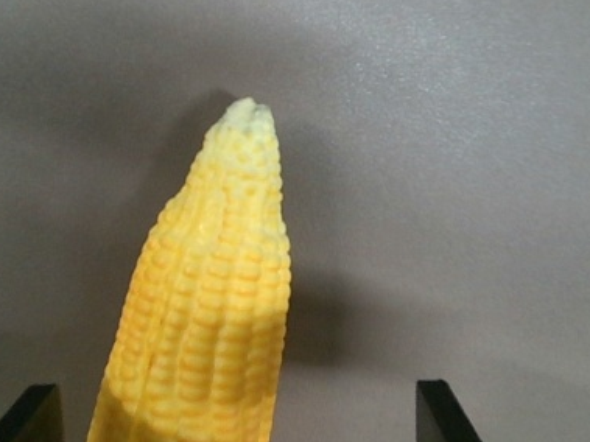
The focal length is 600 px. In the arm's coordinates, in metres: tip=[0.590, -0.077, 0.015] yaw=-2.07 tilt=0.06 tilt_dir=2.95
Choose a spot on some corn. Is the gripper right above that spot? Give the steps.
Corn: at (195, 338)
Going straight down, the gripper lands at: (241, 389)
Error right in the picture ≈ -0.009 m
Error up in the picture ≈ 0.028 m
Picture right, in the arm's axes = (cos(yaw), sin(yaw)) = (cos(-2.07), sin(-2.07)) = (-0.479, -0.878)
Picture up, in the arm's axes = (-sin(yaw), cos(yaw)) = (0.878, -0.479)
Move = error right · picture right + error up · picture up = -0.009 · (-0.479, -0.878) + 0.028 · (0.878, -0.479) = (0.029, -0.006) m
Goal = tip + move = (0.590, -0.077) + (0.029, -0.006) = (0.619, -0.083) m
Length of the move = √(0.029² + (-0.006)²) = 0.030 m
Lined up (within 0.02 m)? 0.030 ≥ 0.02, so no
